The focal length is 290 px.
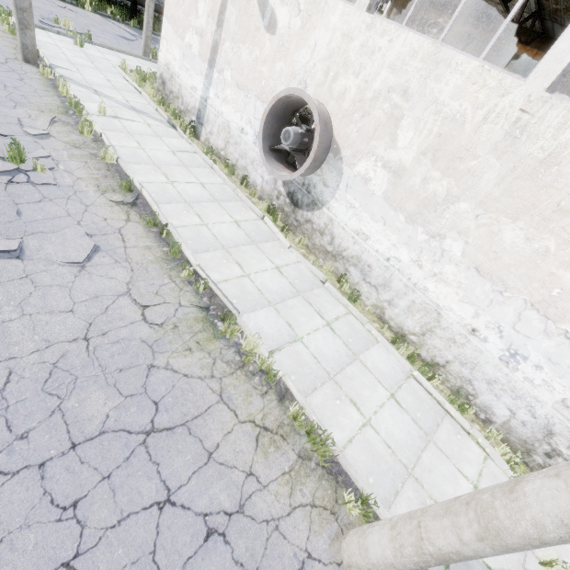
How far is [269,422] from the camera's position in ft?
15.5

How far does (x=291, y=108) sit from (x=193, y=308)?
6.42 meters

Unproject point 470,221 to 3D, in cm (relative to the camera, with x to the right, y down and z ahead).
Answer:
(374, -129, 600)

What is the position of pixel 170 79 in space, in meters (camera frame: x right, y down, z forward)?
(-4.78, -8.56, 12.13)

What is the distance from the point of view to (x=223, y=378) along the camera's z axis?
493 cm

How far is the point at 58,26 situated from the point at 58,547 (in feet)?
72.2

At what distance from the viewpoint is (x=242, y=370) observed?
17.0 feet

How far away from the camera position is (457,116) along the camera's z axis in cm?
575

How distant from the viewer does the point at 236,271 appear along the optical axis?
275 inches

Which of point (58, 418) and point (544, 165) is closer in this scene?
point (58, 418)

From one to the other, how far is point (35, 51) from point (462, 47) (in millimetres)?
21382

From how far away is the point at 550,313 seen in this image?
5467 millimetres

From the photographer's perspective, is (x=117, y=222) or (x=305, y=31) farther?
(x=305, y=31)

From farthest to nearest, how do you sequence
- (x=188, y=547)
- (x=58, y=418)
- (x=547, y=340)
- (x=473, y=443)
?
1. (x=473, y=443)
2. (x=547, y=340)
3. (x=58, y=418)
4. (x=188, y=547)

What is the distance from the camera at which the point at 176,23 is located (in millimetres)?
11071

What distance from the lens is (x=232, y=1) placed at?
353 inches

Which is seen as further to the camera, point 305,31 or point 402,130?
point 305,31

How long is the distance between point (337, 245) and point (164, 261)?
181 inches

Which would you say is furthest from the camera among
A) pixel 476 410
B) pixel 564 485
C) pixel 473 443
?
pixel 476 410

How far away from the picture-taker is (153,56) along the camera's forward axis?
1717 cm

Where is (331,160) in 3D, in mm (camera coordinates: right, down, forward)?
(1231, -3322, 7840)

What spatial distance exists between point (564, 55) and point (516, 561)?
8.01 meters

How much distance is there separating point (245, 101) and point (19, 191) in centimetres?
679
